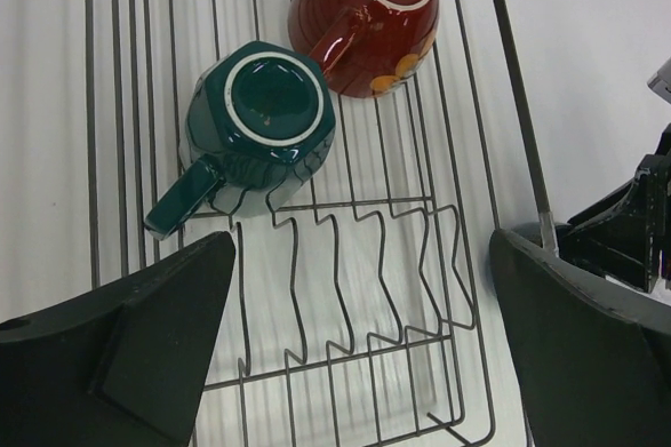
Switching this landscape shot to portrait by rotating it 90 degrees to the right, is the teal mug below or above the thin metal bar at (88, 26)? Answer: below
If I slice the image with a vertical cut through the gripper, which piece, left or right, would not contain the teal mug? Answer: right
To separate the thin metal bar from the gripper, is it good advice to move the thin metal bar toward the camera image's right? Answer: no
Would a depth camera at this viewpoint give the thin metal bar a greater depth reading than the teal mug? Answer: yes
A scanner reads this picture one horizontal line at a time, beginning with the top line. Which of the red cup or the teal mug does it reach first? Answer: the red cup
